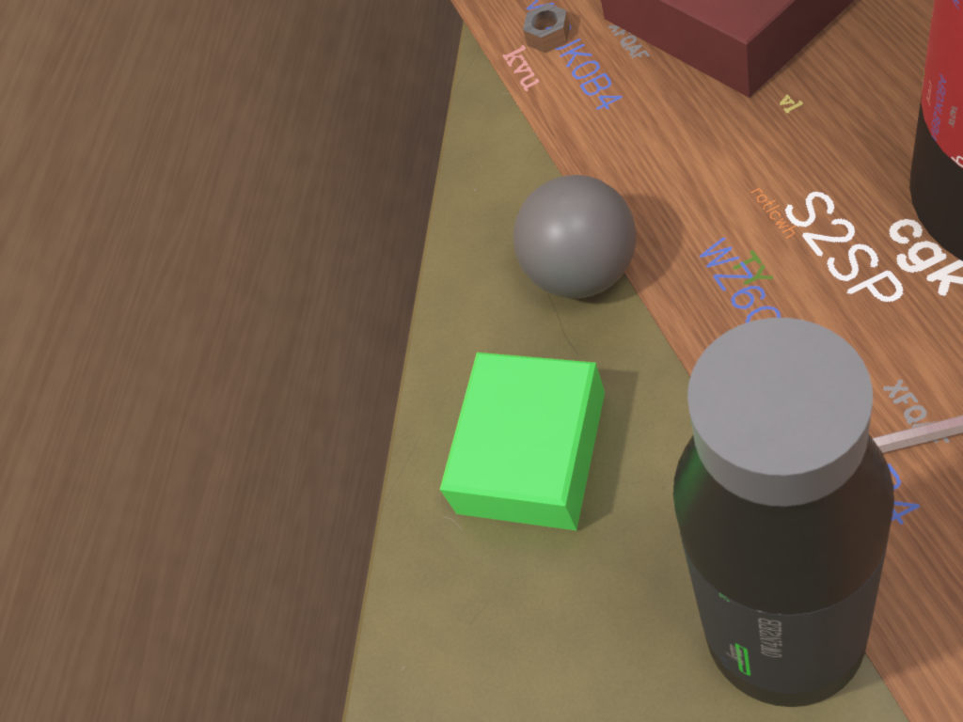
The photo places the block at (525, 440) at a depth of 31.8 cm.
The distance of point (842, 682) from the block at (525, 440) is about 10.7 cm.
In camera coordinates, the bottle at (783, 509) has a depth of 18.9 cm.
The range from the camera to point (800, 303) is 34.3 cm.
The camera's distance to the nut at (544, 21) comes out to 43.0 cm.
